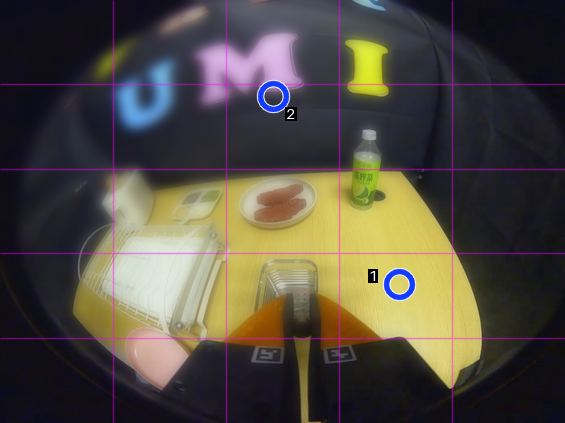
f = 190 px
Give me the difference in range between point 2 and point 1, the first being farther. About 255 millimeters.
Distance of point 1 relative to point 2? It comes to 674 millimeters.
